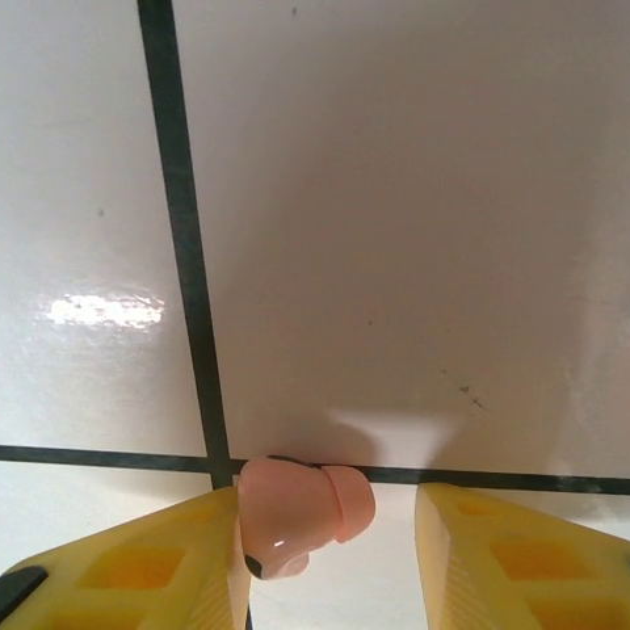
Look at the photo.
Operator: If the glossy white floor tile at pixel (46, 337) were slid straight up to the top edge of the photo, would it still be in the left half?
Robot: Yes
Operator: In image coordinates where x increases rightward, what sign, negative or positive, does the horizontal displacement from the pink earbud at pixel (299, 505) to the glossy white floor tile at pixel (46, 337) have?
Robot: Negative
